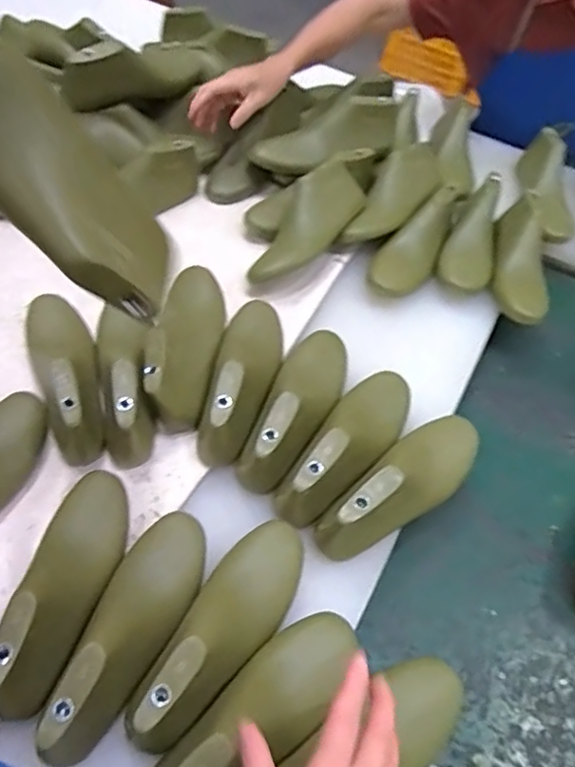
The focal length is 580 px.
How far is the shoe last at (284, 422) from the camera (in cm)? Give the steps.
Edges: (332, 332), (251, 492)
Actual size ≈ 21.3 cm
Size in pixels = √((332 − 251)² + (492 − 332)²) = 179 px
Depth = focal length × actual size / size in pixels = 580 × 21.3 / 179 = 69.0 cm
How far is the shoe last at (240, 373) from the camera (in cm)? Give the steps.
Edges: (268, 303), (212, 467)
Actual size ≈ 21.5 cm
Size in pixels = √((268 − 212)² + (467 − 303)²) = 173 px
Depth = focal length × actual size / size in pixels = 580 × 21.5 / 173 = 72.1 cm
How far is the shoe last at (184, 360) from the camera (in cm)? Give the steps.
Edges: (206, 269), (161, 431)
Actual size ≈ 21.4 cm
Size in pixels = √((206 − 161)² + (431 − 269)²) = 168 px
Depth = focal length × actual size / size in pixels = 580 × 21.4 / 168 = 73.9 cm
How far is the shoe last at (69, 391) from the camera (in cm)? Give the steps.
Edges: (46, 294), (89, 465)
Actual size ≈ 21.4 cm
Size in pixels = √((89 − 46)² + (465 − 294)²) = 176 px
Depth = focal length × actual size / size in pixels = 580 × 21.4 / 176 = 70.5 cm
